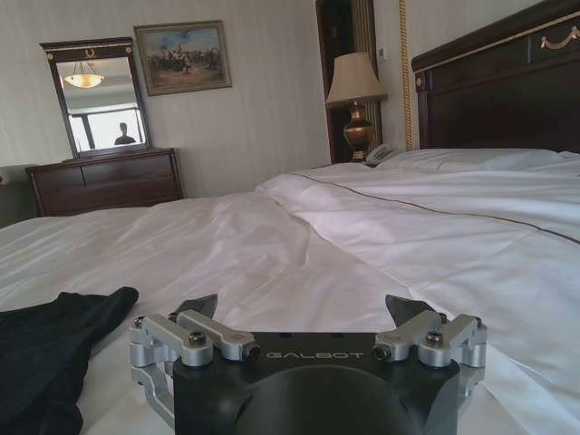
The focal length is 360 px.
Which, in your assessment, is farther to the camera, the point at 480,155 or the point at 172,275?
the point at 480,155

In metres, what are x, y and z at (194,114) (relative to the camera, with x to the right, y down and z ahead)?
(-0.904, -1.049, 3.482)

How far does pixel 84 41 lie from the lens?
3090mm

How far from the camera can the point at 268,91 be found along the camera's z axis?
3590 mm

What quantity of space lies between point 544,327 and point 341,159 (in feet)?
11.604

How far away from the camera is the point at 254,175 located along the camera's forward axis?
3729 mm

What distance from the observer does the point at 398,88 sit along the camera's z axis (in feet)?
7.654

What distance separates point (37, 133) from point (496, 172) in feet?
12.246

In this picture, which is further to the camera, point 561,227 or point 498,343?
point 561,227

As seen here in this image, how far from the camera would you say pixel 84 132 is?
3.257m

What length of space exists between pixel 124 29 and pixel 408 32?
253.0 cm

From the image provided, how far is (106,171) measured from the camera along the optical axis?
2.949 meters

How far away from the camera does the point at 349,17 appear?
130.42 inches

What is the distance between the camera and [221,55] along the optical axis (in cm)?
341.6

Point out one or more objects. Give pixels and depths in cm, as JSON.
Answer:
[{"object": "shirt", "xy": [50, 348], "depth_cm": 45.0}]

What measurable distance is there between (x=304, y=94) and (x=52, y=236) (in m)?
3.049

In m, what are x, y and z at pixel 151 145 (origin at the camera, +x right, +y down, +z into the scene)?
(-1.301, -0.733, 3.420)

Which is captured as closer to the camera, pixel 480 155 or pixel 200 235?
pixel 200 235
